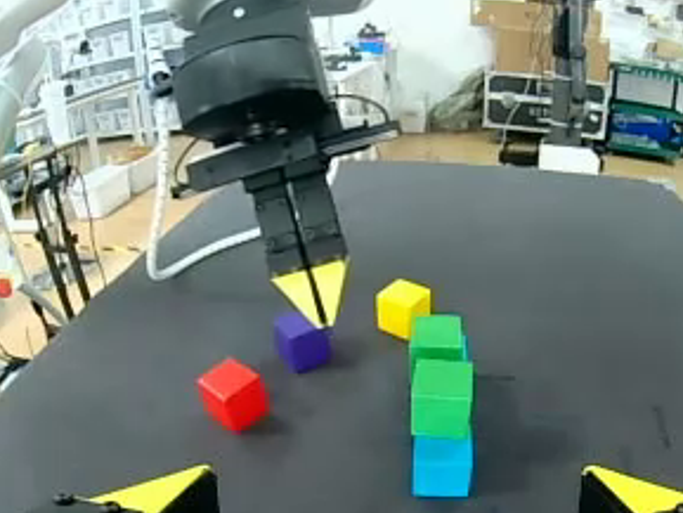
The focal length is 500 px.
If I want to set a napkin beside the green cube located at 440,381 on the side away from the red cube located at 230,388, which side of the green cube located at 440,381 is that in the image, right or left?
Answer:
right
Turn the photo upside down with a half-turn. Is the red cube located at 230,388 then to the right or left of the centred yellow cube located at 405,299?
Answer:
right
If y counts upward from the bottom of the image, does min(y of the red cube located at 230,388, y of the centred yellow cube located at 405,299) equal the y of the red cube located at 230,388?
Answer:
yes
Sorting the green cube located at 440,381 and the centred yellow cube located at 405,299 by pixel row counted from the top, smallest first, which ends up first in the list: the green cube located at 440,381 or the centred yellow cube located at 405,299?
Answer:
the centred yellow cube
